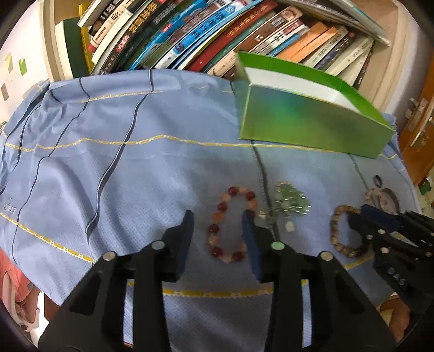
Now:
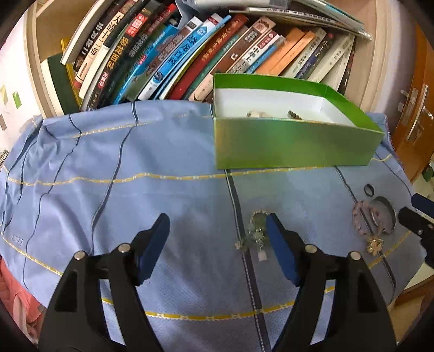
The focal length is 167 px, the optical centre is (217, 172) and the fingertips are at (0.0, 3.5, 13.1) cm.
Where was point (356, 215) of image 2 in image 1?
[367, 200]
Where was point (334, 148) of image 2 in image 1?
[349, 136]
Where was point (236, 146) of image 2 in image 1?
[265, 116]
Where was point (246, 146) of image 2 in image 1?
[275, 118]
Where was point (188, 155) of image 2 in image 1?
[209, 124]
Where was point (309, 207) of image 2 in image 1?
[328, 185]
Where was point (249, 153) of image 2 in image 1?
[276, 126]
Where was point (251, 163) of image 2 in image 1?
[274, 137]
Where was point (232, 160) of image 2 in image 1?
[257, 131]
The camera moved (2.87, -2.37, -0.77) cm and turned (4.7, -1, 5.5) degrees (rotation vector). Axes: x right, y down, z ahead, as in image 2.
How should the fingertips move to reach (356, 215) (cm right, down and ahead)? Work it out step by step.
Same point in image 1: (367, 200)
Lens distortion: too large to triangulate
Depth by eye: about 15.3 cm
Right of the camera: about 17.8 cm
Down from the camera: about 5.5 cm
From the fingertips = (right, down, depth) - fingertips = (17.8, 5.5, 15.3) - (0.0, 3.5, 13.1) = (17.8, 2.0, 2.2) cm
Would the fingertips close on that exact spot? no
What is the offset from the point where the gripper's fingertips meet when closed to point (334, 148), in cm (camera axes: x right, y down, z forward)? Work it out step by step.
Same point in image 1: (349, 136)
Lens distortion: too large to triangulate
Depth by eye: about 18.4 cm
Right of the camera: about 15.8 cm
Down from the camera: about -3.2 cm
From the fingertips = (right, down, depth) - fingertips = (15.8, -3.2, 18.4) - (0.0, 3.5, 13.1) = (15.8, -6.7, 5.3) cm
Would the fingertips close on that exact spot? no
